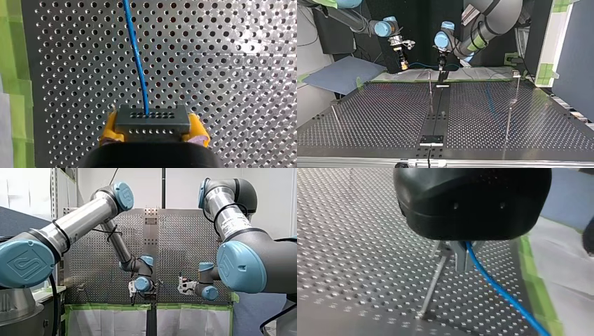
Where along the depth axis is the surface at <30, 156>, counting from the camera?
Its depth is about 38.7 centimeters.

The surface at <287, 34> from the surface at <30, 156>, distance?
The distance is about 47.5 centimeters.

Find the depth of the surface at <26, 54>.
About 34.4 centimeters.

please estimate depth for the surface at <150, 25>
Somewhere near 32.2 centimeters.

